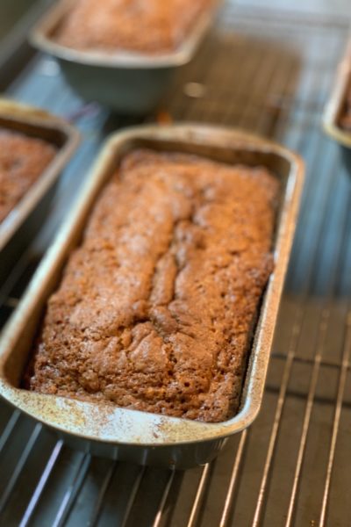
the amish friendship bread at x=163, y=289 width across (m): 0.112
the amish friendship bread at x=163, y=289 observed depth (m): 0.507
